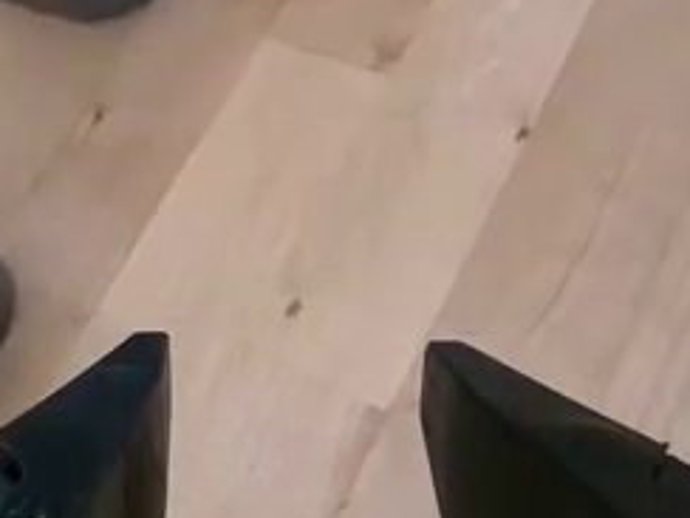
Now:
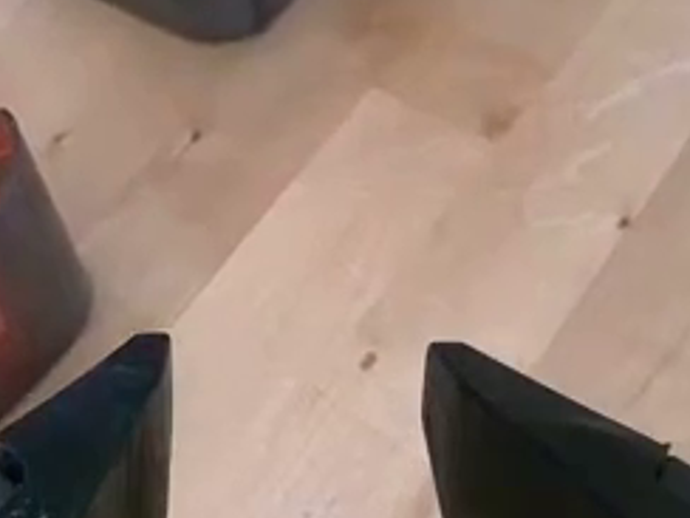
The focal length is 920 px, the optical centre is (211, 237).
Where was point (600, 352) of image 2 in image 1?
[514, 261]
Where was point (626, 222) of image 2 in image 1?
[525, 131]
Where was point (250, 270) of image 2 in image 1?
[167, 238]
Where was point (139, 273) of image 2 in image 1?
[57, 260]
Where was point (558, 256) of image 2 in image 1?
[463, 174]
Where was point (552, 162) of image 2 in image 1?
[446, 84]
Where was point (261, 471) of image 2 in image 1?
[203, 432]
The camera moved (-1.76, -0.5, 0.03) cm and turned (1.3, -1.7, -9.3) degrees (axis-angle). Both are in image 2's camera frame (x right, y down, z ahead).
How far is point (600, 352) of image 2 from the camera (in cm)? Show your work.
In image 1: (514, 261)
Lens distortion: small
With the camera's turn undone = (514, 261) rotated by (-1.3, 1.7, 9.3) degrees = (535, 334)
Disparity in x = 535 − 600 = -65 px
Pixels from centre = 535 − 211 = 324 px
Depth = (focal length × move right − pixels from centre × move ahead) ÷ disparity = (920 × (-1.76) − 324 × 0.03) ÷ (-65) = (-1619.2 − 9.72) ÷ (-65) = -1628.92 ÷ (-65) = 25.1 cm
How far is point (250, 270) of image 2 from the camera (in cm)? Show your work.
In image 1: (167, 238)
Lens distortion: small
With the camera's turn undone = (167, 238) rotated by (-1.3, 1.7, 9.3) degrees = (193, 254)
Disparity in x = 193 − 250 = -57 px
Pixels from centre = 193 − 211 = -18 px
Depth = (focal length × move right − pixels from centre × move ahead) ÷ disparity = (920 × (-1.76) − (-18) × 0.03) ÷ (-57) = (-1619.2 − (-0.54)) ÷ (-57) = -1618.66 ÷ (-57) = 28.4 cm
